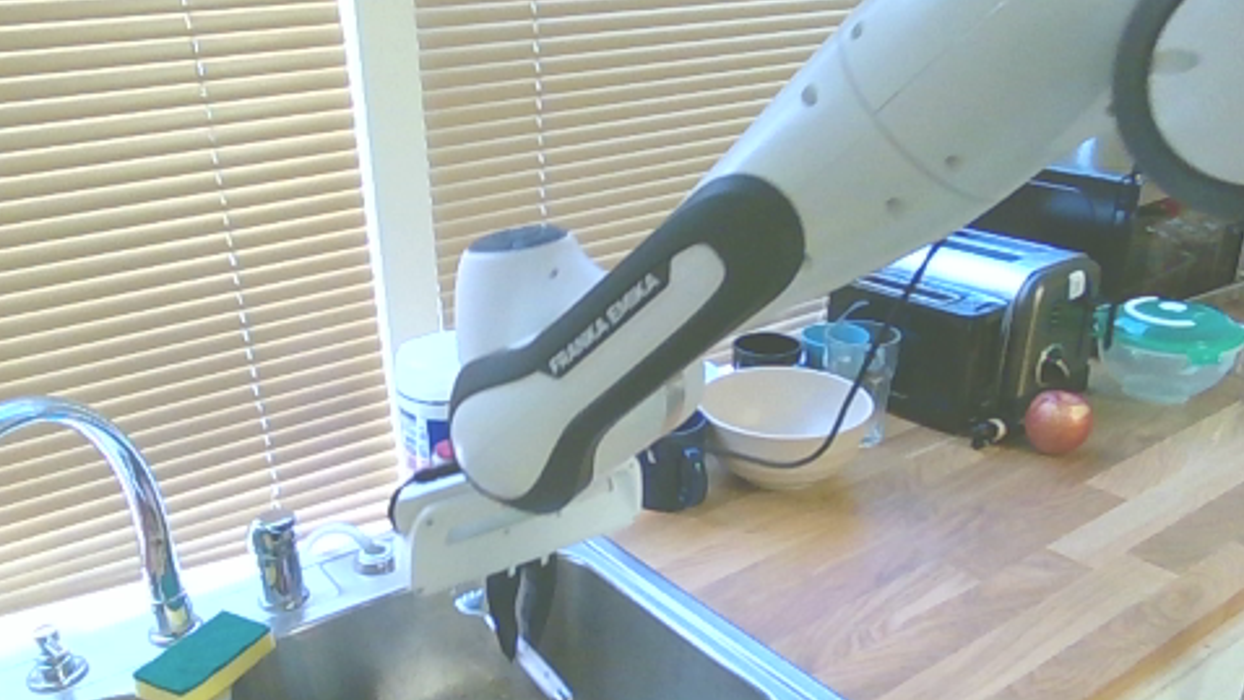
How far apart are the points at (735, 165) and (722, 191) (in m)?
0.018
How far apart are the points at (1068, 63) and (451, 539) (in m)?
0.490
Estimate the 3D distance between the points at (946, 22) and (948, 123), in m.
0.040
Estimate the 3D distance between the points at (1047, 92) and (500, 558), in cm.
49.0
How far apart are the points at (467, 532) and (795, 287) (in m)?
0.345
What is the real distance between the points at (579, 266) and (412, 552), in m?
0.236
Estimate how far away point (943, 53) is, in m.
0.417
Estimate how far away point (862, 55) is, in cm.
44.6
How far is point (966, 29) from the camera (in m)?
0.410
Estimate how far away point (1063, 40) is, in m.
0.396
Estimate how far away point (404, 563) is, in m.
0.742
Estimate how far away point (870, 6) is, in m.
0.452
